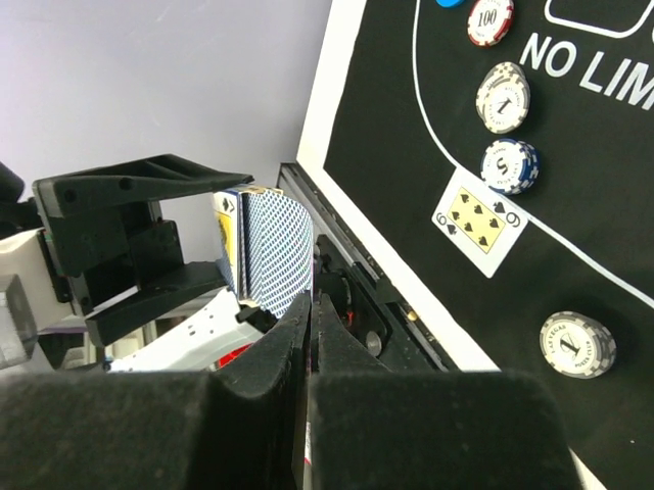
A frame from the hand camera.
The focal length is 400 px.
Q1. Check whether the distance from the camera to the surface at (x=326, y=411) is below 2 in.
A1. Yes

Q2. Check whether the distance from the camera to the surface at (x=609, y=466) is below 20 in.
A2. Yes

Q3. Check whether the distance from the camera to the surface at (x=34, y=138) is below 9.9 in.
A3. No

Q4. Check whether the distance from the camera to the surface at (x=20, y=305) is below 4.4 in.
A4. No

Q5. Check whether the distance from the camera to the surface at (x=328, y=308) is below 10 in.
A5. Yes

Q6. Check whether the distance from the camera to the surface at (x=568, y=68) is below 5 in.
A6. No

